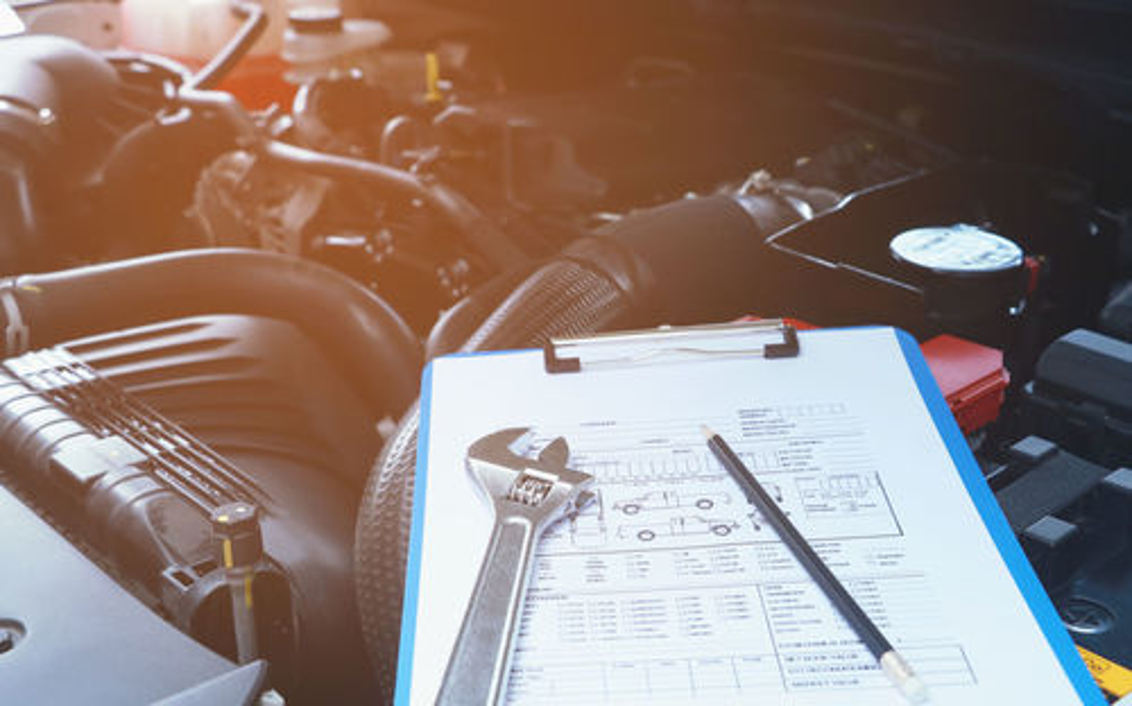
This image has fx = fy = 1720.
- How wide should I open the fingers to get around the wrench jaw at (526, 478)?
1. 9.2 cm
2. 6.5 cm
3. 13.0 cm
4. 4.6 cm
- 4
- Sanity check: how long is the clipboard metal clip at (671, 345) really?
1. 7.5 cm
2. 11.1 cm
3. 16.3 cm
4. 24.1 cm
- 2
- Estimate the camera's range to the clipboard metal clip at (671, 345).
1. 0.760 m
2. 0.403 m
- 1
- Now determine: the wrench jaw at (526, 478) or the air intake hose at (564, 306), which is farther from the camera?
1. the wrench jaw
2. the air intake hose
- 2
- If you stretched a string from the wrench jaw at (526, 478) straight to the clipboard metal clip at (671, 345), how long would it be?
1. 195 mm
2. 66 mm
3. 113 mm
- 3
